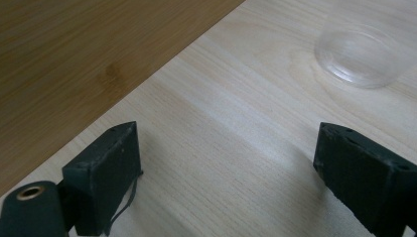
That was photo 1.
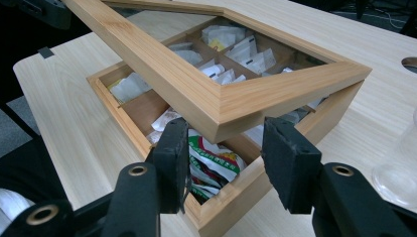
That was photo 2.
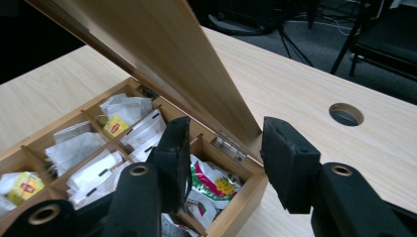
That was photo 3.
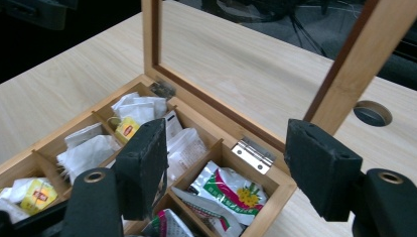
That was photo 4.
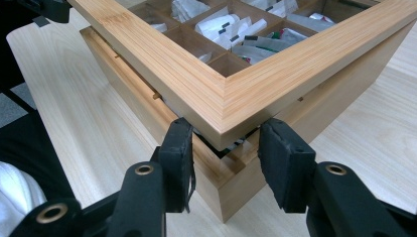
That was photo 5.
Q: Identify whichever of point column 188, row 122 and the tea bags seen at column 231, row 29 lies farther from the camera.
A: the tea bags seen at column 231, row 29
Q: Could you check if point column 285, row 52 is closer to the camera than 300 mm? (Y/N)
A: Y
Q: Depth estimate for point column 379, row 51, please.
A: approx. 173 mm
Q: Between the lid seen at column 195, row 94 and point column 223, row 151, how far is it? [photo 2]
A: approx. 109 mm
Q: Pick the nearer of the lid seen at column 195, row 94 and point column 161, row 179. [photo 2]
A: point column 161, row 179
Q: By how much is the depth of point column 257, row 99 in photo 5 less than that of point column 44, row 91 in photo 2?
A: 291 mm
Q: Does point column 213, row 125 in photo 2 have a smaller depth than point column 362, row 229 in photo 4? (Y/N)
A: N
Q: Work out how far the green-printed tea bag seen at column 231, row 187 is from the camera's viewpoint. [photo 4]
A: approx. 202 mm
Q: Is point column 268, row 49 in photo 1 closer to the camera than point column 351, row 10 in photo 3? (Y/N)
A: Y
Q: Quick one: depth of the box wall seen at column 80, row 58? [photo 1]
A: approx. 86 mm
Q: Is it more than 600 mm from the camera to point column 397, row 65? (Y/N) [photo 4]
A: Y
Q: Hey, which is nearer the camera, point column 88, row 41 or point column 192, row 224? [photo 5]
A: point column 192, row 224
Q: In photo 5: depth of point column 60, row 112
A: approx. 263 mm
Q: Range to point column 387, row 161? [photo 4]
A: approx. 272 mm
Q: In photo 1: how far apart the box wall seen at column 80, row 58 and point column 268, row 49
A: approx. 105 mm
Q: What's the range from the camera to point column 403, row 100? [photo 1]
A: approx. 119 mm
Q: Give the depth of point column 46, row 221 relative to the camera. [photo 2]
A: approx. 50 mm
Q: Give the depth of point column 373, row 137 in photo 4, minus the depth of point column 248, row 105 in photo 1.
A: 177 mm
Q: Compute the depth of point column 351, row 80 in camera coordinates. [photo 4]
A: approx. 133 mm
